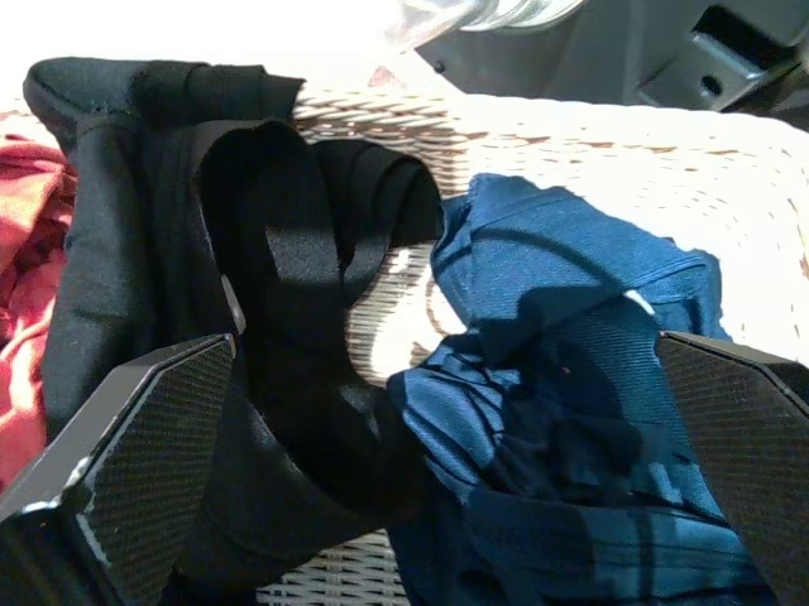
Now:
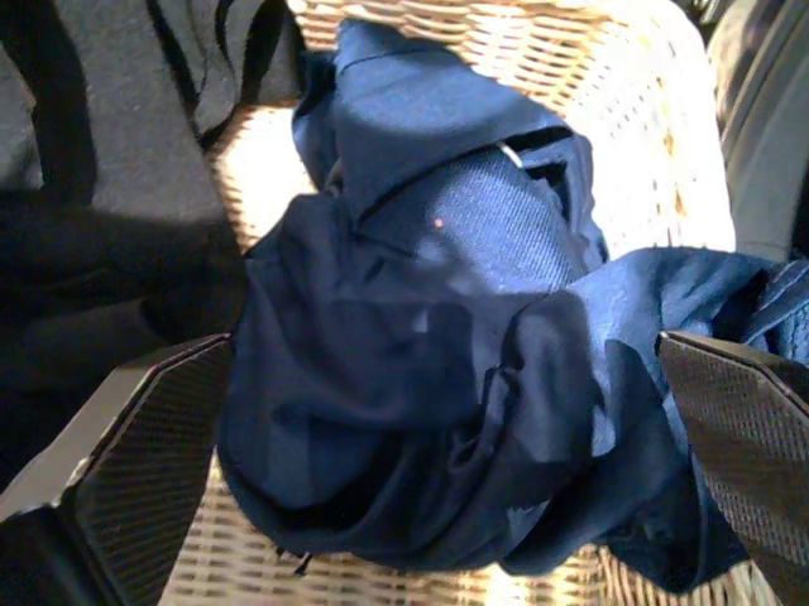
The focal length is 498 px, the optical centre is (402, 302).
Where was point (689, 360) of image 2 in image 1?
on the gripper
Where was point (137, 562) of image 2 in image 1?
on the gripper
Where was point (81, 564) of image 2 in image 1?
on the gripper
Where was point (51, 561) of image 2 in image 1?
on the gripper
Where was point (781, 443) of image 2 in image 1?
on the gripper
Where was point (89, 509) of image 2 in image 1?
on the gripper
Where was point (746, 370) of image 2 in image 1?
on the gripper
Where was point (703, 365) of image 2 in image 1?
on the gripper
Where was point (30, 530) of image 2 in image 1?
on the gripper
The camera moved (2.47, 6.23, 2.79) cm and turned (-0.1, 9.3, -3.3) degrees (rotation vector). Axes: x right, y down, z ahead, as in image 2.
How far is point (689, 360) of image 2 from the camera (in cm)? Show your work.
Same point in image 1: it moves with the camera, so can't triangulate
Estimated depth ≈ 9.1 cm
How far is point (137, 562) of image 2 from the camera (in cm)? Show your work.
Same point in image 1: it moves with the camera, so can't triangulate
Estimated depth ≈ 6.6 cm
